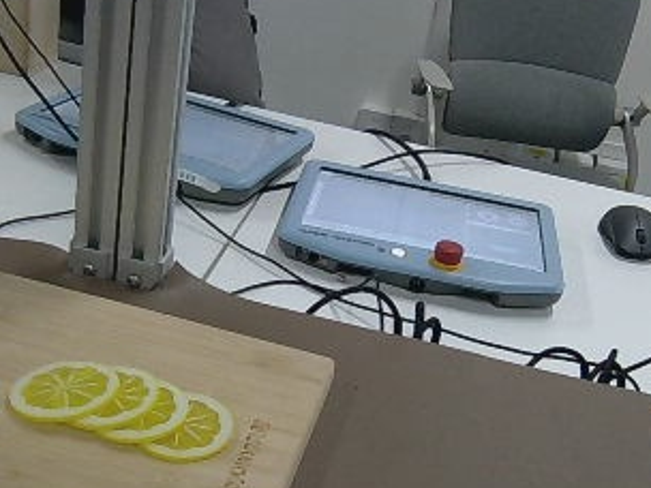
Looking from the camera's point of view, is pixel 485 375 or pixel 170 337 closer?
pixel 170 337

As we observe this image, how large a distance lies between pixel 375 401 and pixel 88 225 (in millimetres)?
232

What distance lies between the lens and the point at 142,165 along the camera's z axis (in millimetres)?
665

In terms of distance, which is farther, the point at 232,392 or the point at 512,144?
the point at 512,144

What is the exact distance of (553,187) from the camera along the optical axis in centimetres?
131.6

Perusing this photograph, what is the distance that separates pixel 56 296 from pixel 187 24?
0.640 ft

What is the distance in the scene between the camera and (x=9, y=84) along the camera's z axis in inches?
52.02

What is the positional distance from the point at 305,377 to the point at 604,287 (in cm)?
55.6

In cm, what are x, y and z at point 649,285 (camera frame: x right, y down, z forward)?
(36.6, 4.7, 109.8)

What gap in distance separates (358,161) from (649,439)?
0.68 m

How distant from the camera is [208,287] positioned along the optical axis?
720 millimetres

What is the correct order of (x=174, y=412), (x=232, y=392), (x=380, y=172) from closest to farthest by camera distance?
(x=174, y=412) → (x=232, y=392) → (x=380, y=172)

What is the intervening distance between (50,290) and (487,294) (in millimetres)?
476

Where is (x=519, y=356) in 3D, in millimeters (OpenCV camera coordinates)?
(181, 105, 913)

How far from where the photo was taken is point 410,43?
8.404 feet

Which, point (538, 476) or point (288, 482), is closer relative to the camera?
point (288, 482)

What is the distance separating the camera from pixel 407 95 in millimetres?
2619

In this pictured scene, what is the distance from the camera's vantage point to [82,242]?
27.46 inches

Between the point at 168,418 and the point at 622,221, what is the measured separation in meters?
0.79

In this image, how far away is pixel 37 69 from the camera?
1.37 meters

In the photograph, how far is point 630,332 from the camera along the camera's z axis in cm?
99.4

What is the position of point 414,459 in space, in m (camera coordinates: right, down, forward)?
(0.054, 0.131, 0.594)

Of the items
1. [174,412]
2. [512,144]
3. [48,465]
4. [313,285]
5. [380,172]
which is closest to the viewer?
[48,465]
